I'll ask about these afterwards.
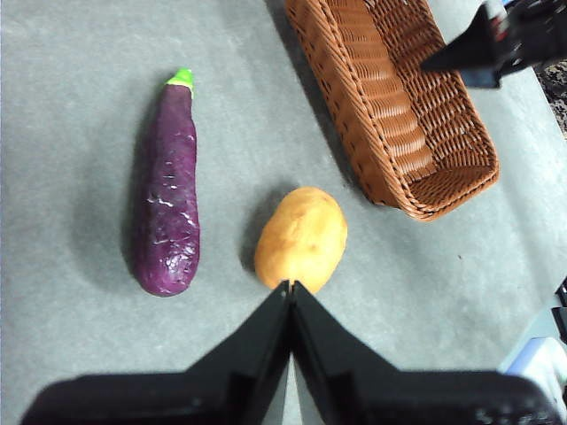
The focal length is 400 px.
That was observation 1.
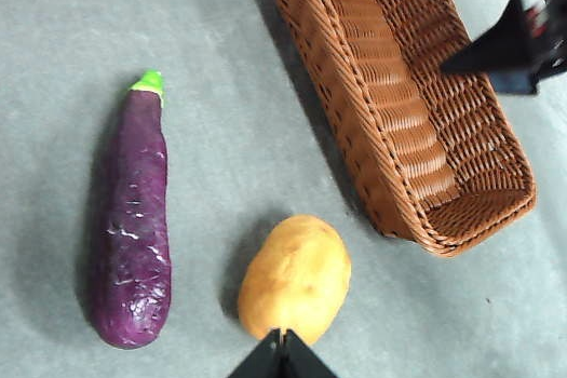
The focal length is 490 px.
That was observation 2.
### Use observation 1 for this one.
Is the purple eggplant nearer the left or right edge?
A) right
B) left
B

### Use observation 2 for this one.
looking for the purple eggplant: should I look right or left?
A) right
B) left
B

